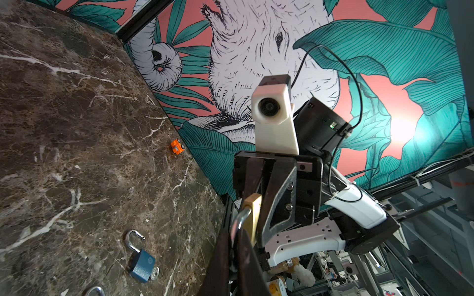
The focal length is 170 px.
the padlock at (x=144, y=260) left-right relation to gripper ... left
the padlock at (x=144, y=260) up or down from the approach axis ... down
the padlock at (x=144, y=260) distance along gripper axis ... 0.115 m
